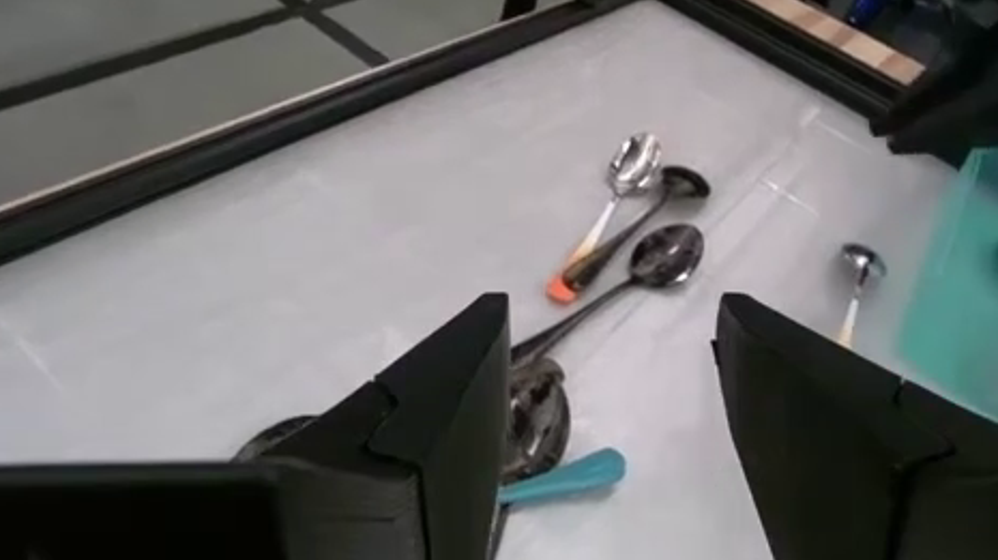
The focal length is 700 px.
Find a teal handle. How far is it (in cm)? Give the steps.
Location: (593, 473)
Edges: (510, 503), (623, 461)
Span in the image = √((623 - 510)² + (503 - 461)²) = 121 px
Real span ≈ 5.7 cm
Depth = focal length × real span / span in the image = 700 × 5.7 / 121 = 33.0 cm
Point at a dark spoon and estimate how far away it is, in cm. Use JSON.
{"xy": [683, 183], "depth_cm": 51.2}
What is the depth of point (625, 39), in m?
0.668
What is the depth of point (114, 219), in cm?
38.5
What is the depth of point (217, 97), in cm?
177.9
